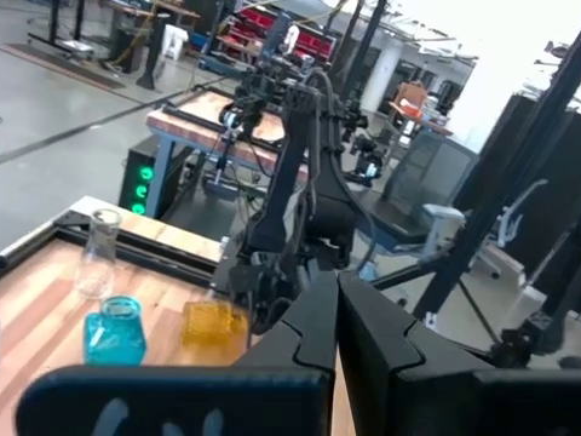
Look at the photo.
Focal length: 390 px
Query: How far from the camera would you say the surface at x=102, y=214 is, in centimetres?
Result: Approximately 64.1 cm.
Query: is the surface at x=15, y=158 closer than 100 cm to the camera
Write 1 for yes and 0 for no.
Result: 0
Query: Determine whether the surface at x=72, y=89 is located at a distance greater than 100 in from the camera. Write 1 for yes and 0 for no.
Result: 1
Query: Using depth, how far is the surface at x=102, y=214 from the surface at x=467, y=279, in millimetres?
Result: Just about 3591 mm.
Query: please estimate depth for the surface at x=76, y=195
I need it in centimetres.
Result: Its depth is about 259.2 cm.
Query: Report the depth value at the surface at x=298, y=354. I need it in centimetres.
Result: Roughly 6.1 cm.
